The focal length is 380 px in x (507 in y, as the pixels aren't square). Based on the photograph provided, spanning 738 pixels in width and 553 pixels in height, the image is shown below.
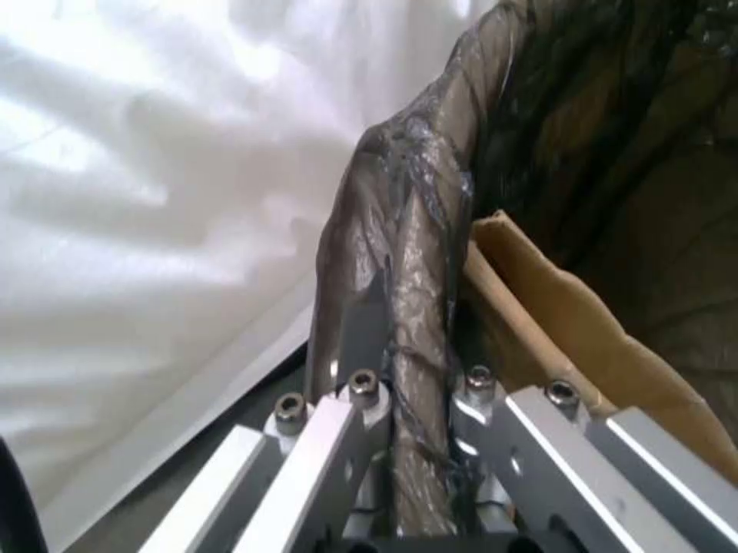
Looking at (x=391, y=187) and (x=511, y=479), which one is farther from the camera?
(x=391, y=187)

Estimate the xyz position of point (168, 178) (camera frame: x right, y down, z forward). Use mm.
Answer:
(-121, -46, 226)

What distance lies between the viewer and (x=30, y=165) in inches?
7.62

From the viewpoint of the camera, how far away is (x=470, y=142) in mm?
113

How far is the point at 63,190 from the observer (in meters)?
0.202

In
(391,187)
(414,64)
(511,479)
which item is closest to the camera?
(511,479)

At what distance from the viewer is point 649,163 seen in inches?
7.95

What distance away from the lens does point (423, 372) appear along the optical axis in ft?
0.330

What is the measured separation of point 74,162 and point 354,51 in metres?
0.176

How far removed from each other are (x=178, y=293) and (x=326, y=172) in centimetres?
12.1

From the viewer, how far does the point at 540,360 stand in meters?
0.128

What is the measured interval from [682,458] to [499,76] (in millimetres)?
90

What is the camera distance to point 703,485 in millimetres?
68

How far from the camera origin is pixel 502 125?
0.141 metres

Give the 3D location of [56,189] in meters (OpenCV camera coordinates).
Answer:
(-0.168, -0.036, 0.201)

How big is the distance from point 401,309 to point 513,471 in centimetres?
4.1

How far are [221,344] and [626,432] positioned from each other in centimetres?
27.8

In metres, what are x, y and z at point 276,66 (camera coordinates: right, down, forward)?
(-0.059, -0.103, 0.242)

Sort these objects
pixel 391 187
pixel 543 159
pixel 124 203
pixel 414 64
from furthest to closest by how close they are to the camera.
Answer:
1. pixel 414 64
2. pixel 124 203
3. pixel 543 159
4. pixel 391 187

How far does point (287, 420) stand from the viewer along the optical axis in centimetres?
9.6

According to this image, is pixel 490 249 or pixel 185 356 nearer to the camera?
pixel 490 249

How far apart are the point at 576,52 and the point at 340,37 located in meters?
0.160
